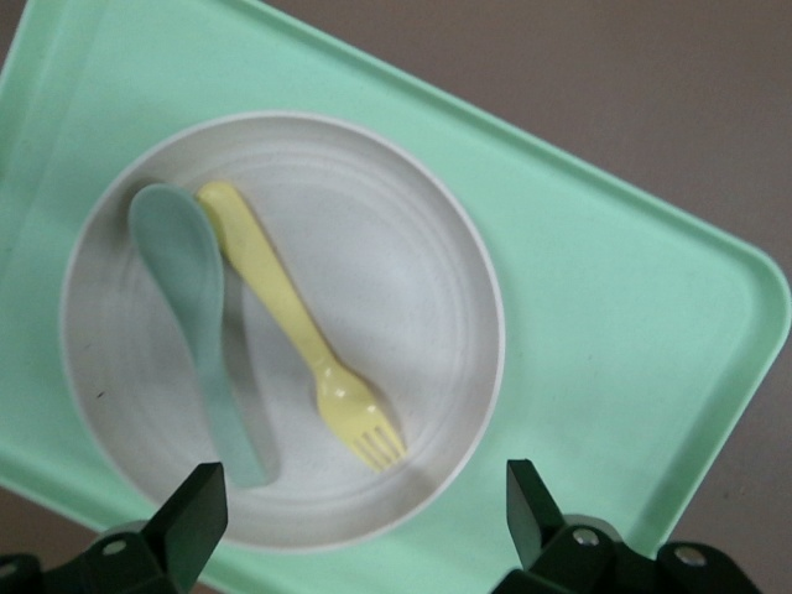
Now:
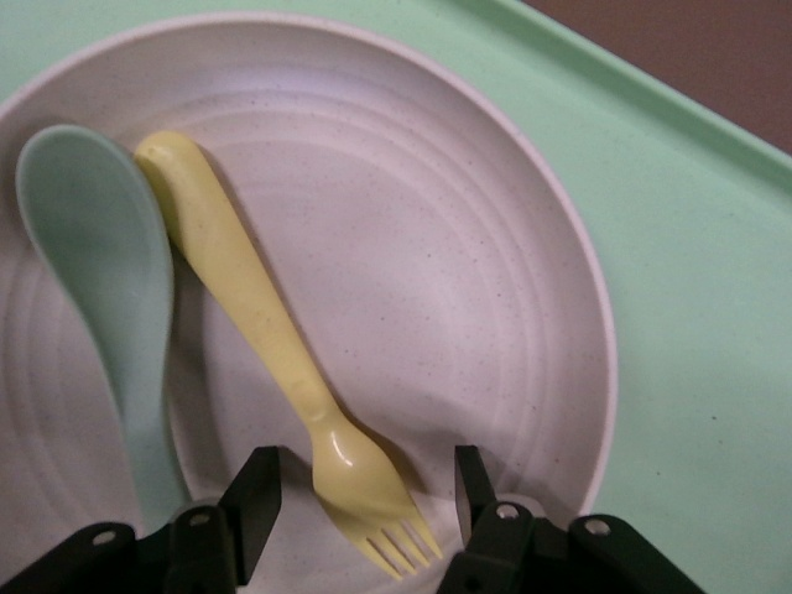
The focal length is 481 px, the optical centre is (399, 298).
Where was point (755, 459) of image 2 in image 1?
[615, 383]
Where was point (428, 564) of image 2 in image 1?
[396, 461]
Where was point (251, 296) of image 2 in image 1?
[273, 284]
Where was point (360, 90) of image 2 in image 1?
[338, 150]
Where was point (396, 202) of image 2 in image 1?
[365, 219]
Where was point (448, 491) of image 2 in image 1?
[408, 411]
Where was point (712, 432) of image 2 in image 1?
[585, 366]
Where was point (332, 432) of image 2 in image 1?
[328, 372]
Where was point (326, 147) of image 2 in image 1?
[317, 186]
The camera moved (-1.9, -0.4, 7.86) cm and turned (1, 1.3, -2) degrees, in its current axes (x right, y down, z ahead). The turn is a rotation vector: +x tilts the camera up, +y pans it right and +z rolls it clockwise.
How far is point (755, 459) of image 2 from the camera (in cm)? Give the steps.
In image 1: (615, 383)
Lens distortion: small
With the camera's turn undone = (615, 383) rotated by (-1, -1.3, 2) degrees = (600, 398)
Parallax in x = 600 - 755 = -155 px
Pixels from centre = 600 - 399 = 201 px
Depth = (focal length · move right - pixels from centre · move ahead) / parallax = (481 · (-1.9) - 201 · 7.86) / (-155) = (-913.9 - 1579.86) / (-155) = -2493.76 / (-155) = 16.1 cm
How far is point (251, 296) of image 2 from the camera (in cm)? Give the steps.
In image 1: (273, 284)
Lens distortion: small
With the camera's turn undone = (273, 284) rotated by (-1, -1.3, 2) degrees = (262, 288)
Parallax in x = 262 - 251 = 11 px
Pixels from centre = 262 - 399 = -137 px
Depth = (focal length · move right - pixels from centre · move ahead) / parallax = (481 · (-1.9) - (-137) · 7.86) / 11 = (-913.9 - (-1076.82)) / 11 = 162.92 / 11 = 14.8 cm
